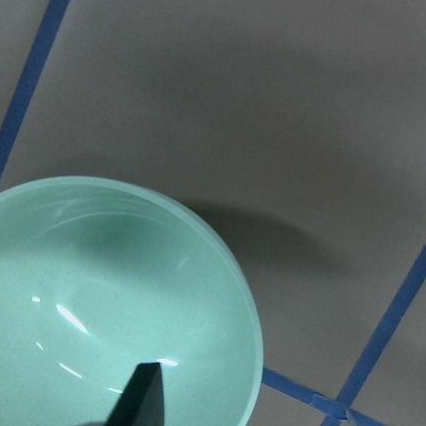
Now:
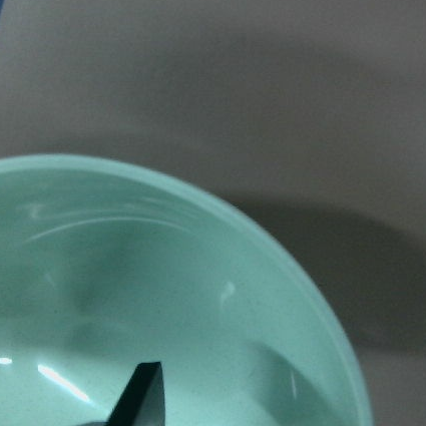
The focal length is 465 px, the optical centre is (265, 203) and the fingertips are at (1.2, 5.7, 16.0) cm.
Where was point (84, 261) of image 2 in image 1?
[89, 239]
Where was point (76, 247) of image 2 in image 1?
[84, 230]
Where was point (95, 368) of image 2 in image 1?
[94, 313]
